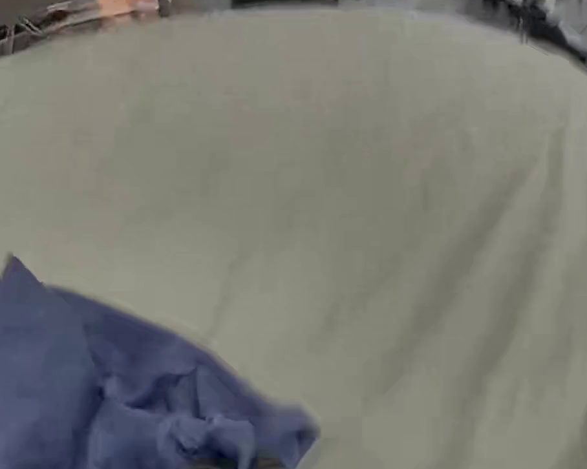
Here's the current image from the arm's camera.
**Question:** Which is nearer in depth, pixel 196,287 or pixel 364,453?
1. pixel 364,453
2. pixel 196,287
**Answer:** 1

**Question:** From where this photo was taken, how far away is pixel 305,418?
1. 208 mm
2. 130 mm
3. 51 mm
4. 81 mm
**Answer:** 2

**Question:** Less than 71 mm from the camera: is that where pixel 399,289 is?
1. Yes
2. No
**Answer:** 2

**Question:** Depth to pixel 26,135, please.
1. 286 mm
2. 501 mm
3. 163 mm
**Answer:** 1

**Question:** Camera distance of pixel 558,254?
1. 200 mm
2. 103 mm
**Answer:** 1

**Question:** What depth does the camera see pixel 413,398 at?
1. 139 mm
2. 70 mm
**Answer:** 1

